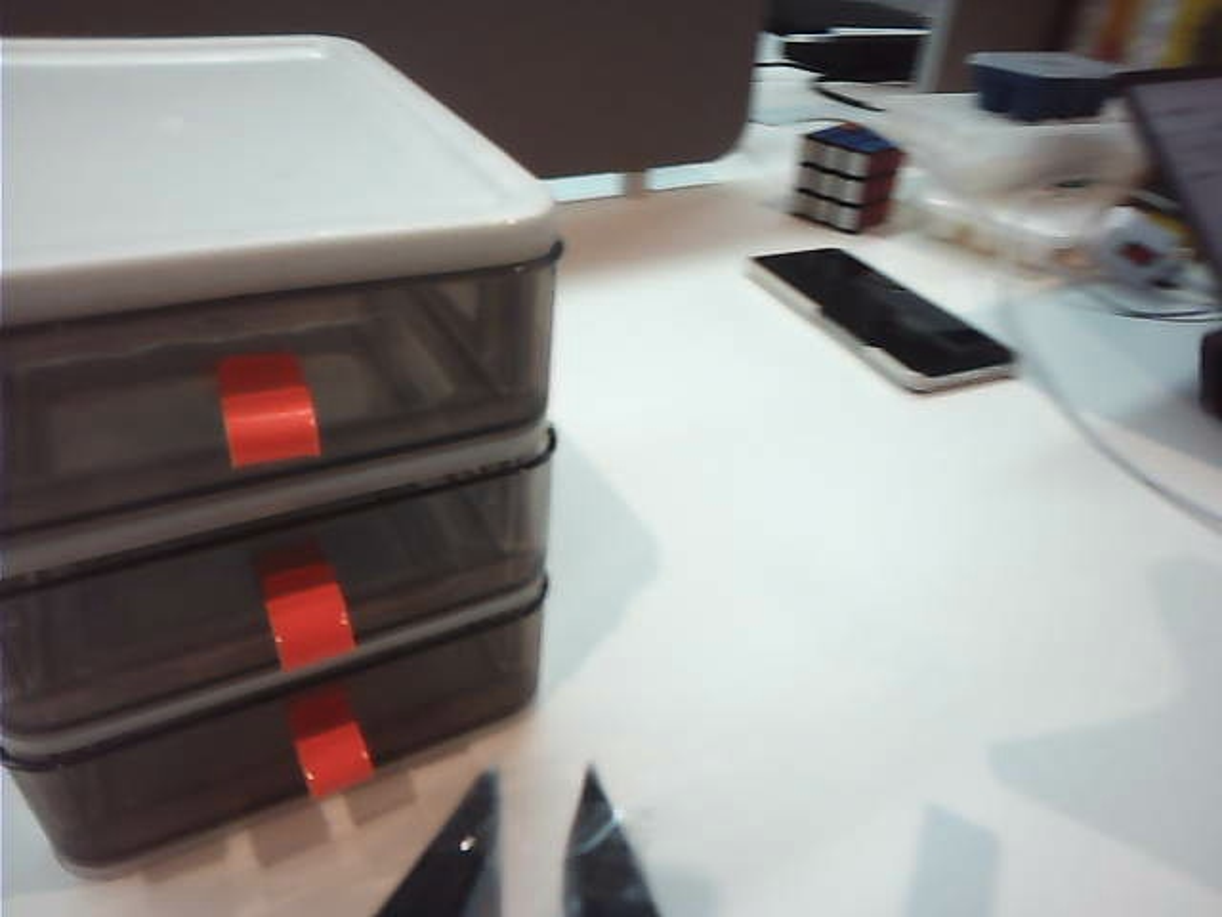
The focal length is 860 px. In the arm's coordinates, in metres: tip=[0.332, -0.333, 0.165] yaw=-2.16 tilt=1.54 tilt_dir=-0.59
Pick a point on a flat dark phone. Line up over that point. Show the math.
Flat dark phone: pixel (879, 316)
Where the gripper would land: below the image
Gap right in the image ≈ 0.155 m
Gap up in the image ≈ 0.410 m
Image right, in the arm's axes = (cos(yaw), sin(yaw)) = (cos(-2.16), sin(-2.16)) = (-0.556, -0.831)
Image up, in the arm's axes = (-sin(yaw), cos(yaw)) = (0.831, -0.556)
Move = gap right · image right + gap up · image up = 0.155 · (-0.556, -0.831) + 0.410 · (0.831, -0.556) = (0.255, -0.357) m
New position = tip + move = (0.332, -0.333) + (0.255, -0.357) = (0.587, -0.690) m
Length of the move = √(0.255² + (-0.357)²) = 0.439 m
Lined up to begin with (within 0.02 m)? 0.439 ≥ 0.02, so no
